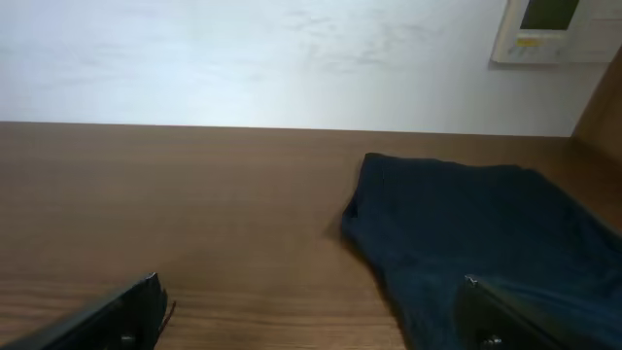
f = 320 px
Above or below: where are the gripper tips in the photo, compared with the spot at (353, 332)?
The gripper tips appear above the spot at (353, 332) in the photo.
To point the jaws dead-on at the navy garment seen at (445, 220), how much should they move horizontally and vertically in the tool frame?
You'd move 16 centimetres to the right and 14 centimetres down.
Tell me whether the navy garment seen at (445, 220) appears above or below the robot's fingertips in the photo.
In the photo, the navy garment seen at (445, 220) is above the robot's fingertips.
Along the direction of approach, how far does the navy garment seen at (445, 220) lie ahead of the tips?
Approximately 25 centimetres.
